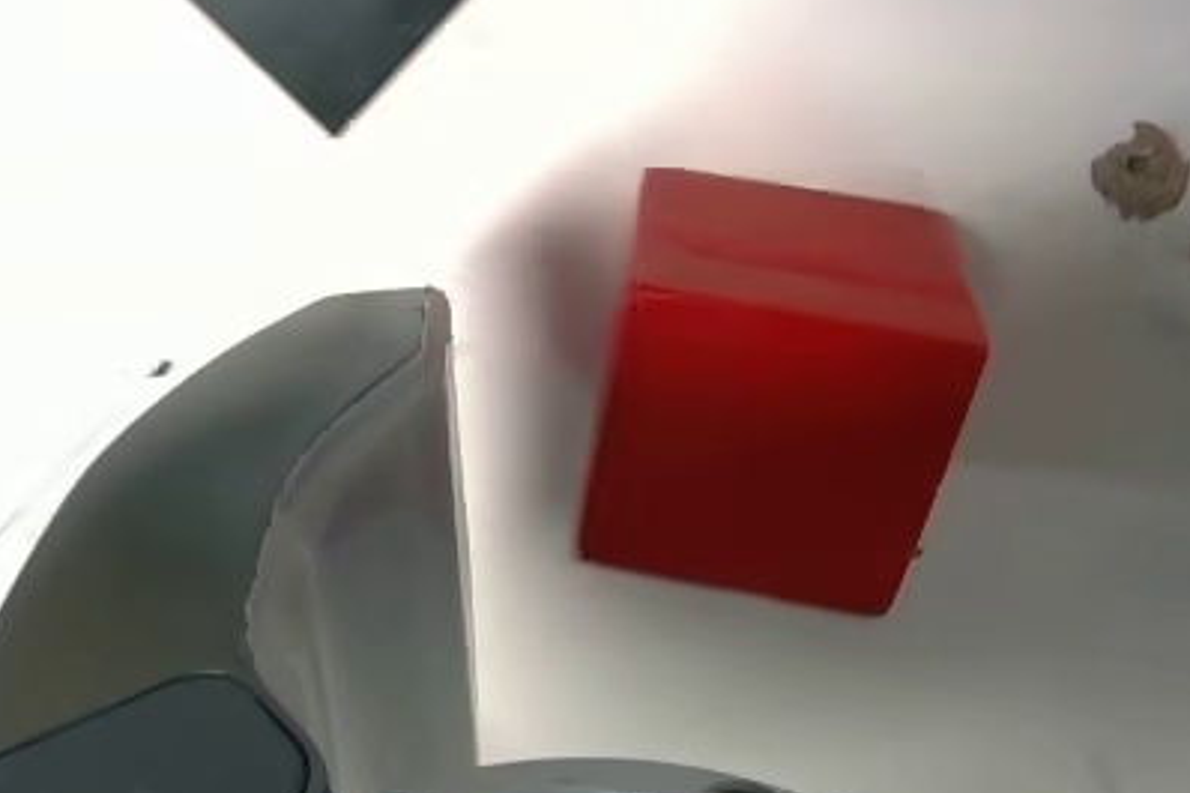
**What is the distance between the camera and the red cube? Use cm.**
13.1

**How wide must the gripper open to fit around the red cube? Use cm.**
3.9

